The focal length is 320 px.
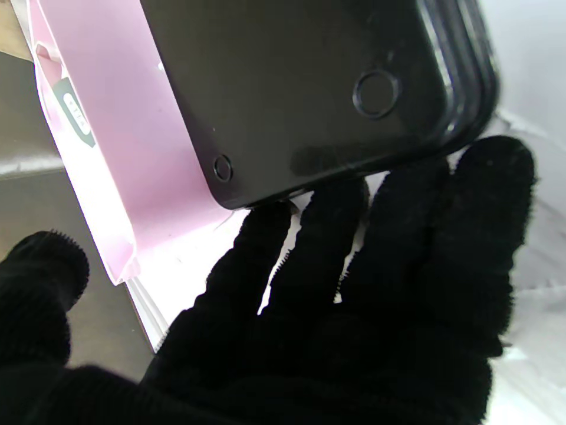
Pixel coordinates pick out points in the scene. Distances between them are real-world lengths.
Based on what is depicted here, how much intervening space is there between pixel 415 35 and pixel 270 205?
0.290 feet

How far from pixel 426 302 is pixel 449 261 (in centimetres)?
1.3

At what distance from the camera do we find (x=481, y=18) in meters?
0.085

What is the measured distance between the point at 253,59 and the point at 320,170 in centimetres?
5.0

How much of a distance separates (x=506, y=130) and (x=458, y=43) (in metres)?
0.026

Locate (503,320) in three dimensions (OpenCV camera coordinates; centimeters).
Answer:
(5.6, 2.8, 8.9)

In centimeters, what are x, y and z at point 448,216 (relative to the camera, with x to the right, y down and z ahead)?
(4.5, 0.1, 9.6)

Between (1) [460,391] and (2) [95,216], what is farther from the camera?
(2) [95,216]

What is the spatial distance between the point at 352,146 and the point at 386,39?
32mm

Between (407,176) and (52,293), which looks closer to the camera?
(52,293)

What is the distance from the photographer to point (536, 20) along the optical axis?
79 mm

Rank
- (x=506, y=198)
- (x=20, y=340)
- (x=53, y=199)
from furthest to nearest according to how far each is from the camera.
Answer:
(x=53, y=199)
(x=506, y=198)
(x=20, y=340)

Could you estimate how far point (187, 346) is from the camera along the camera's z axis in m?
0.109

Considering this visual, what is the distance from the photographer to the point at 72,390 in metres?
0.055

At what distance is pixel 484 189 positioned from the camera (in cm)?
9.4

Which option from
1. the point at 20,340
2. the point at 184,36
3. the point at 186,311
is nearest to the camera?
the point at 20,340

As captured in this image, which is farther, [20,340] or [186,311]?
[186,311]

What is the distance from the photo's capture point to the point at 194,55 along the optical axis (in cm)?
14.4

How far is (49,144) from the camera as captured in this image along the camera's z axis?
1.513 feet

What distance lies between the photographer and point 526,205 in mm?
92

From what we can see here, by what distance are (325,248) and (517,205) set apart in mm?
55

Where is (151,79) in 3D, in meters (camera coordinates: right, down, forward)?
(-0.072, -0.072, 0.168)

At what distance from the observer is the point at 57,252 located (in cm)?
9.9
